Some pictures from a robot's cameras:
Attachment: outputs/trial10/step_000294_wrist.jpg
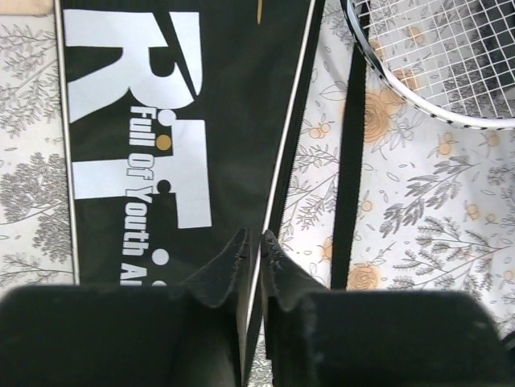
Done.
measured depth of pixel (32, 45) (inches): 9.8
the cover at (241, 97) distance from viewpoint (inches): 9.8
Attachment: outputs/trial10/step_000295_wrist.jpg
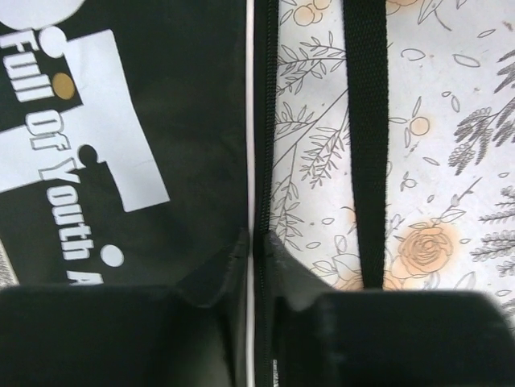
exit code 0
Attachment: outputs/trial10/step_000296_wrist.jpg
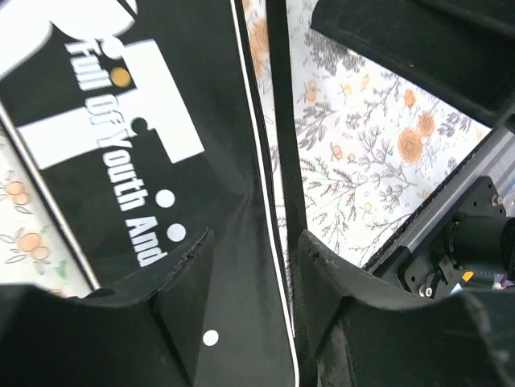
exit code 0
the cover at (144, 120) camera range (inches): 8.4
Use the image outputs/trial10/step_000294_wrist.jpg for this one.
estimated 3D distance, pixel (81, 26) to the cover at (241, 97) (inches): 5.3
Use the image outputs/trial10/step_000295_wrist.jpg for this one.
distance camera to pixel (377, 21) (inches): 5.7
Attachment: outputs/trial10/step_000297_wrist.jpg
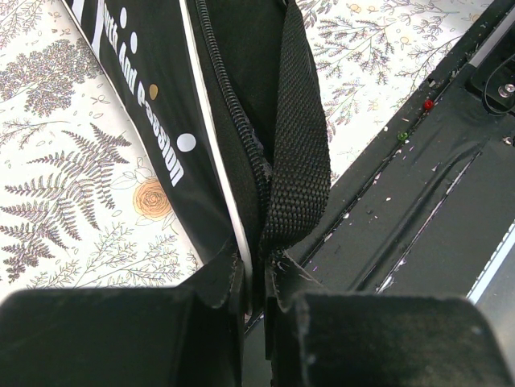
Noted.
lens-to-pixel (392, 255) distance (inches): 10.7
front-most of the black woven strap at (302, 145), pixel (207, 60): black woven strap at (302, 145)
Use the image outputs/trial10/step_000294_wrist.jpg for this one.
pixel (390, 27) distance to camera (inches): 10.8
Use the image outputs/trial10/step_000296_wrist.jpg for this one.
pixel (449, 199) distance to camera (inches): 15.2
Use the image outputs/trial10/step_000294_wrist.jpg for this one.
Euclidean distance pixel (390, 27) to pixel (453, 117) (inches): 4.0
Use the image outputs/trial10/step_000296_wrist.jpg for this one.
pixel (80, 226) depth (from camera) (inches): 7.8
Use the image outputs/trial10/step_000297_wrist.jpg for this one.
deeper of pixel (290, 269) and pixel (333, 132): pixel (333, 132)
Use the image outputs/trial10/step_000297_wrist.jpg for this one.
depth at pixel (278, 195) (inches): 4.5
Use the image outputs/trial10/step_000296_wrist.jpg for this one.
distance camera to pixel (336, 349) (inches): 3.1
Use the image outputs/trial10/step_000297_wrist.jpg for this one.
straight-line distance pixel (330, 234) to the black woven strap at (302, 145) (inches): 6.5
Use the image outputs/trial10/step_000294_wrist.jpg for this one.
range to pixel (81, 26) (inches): 9.4
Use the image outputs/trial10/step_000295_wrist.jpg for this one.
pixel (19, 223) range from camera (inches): 6.5
